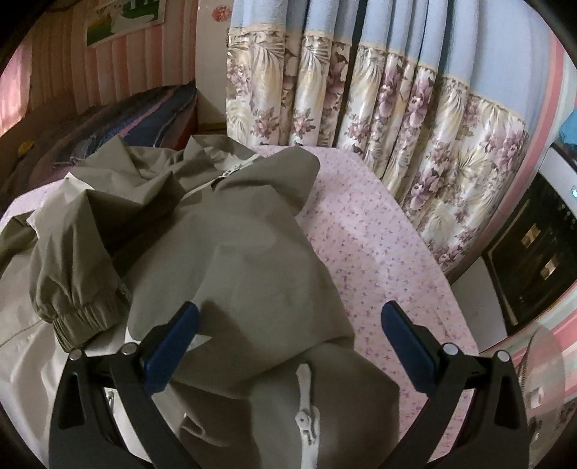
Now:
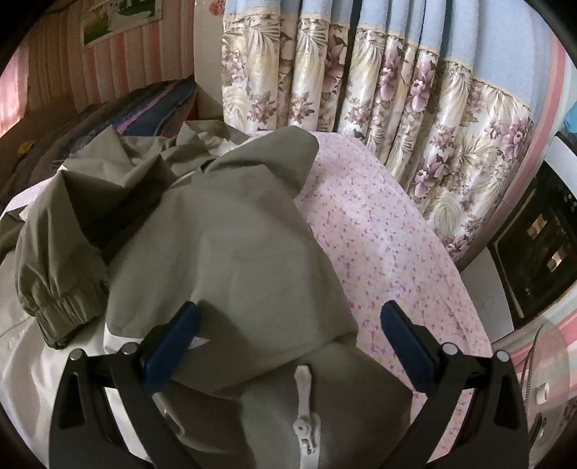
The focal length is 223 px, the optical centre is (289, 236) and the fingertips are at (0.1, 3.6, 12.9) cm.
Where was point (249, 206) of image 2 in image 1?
[254, 220]
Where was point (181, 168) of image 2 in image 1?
[189, 182]
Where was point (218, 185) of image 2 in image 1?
[227, 202]
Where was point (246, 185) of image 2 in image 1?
[252, 203]
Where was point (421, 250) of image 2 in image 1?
[413, 263]
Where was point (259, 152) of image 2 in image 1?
[265, 171]
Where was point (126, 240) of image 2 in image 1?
[141, 252]
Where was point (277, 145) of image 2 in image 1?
[282, 165]
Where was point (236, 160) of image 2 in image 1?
[243, 180]
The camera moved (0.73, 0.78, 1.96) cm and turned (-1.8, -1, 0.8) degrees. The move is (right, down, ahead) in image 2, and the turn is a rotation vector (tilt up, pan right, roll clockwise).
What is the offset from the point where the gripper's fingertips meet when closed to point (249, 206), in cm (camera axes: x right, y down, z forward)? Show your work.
In image 1: (254, 220)
Lens distortion: small
Corrected for the turn = (254, 220) rotated by (1.8, 1, -0.8) degrees = (258, 213)
Disparity in x = 258 − 249 = 9 px, too small to triangulate
Depth by eye ≈ 15.1 cm
Right of the camera = (x − centre x) × depth / focal length = (249 − 289) × 15.1 / 223 = -2.7 cm
Down from the camera = (y − centre y) × depth / focal length = (206 − 236) × 15.1 / 223 = -2.0 cm
Offset = (right, down, depth) − fingertips = (-2.7, -2.0, 15.1) − (0.1, 3.6, 12.9) = (-2.8, -5.6, 2.2) cm
Between the fingers? no
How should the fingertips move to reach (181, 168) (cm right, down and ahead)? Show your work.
In image 1: (189, 182)
Lens distortion: too large to triangulate
Depth by eye ≈ 24.2 cm
Right of the camera ≈ -13.3 cm
Down from the camera ≈ -8.4 cm
Offset = (right, down, depth) − fingertips = (-13.3, -8.4, 24.2) − (0.1, 3.6, 12.9) = (-13.4, -12.0, 11.3) cm
Between the fingers? no
